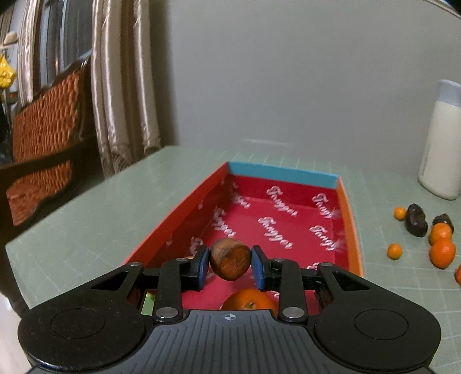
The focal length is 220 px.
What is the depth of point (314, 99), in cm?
46.4
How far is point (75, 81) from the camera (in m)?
0.567
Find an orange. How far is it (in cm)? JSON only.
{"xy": [248, 299], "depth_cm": 13.4}
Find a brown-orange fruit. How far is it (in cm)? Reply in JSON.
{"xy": [230, 259], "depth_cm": 13.4}
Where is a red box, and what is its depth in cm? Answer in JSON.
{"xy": [202, 198], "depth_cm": 25.5}
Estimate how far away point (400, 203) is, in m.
0.304
